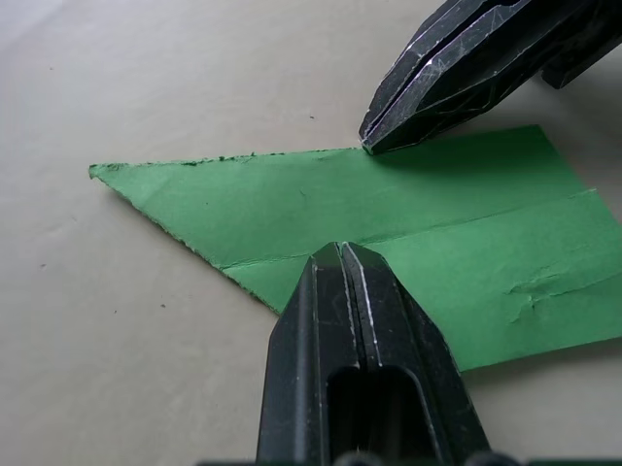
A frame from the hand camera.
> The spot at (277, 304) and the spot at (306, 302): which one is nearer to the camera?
spot at (306, 302)
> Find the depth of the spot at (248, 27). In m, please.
0.162
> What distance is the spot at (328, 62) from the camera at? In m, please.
0.150
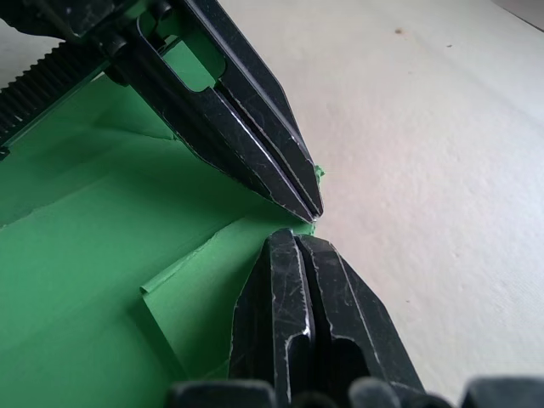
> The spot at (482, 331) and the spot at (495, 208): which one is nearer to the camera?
spot at (482, 331)
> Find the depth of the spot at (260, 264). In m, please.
0.078
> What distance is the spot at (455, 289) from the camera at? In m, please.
0.105
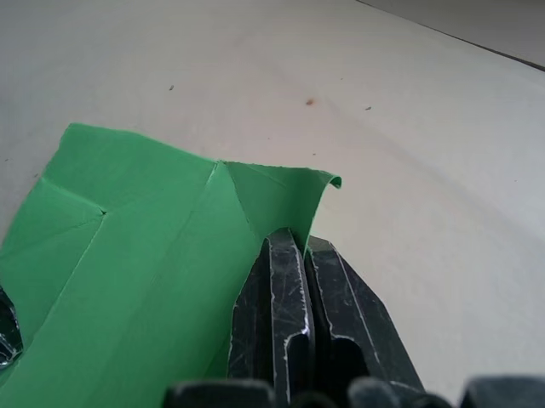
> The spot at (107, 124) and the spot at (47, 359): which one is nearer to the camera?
spot at (47, 359)
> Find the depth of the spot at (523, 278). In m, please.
0.092
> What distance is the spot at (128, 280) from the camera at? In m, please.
0.117
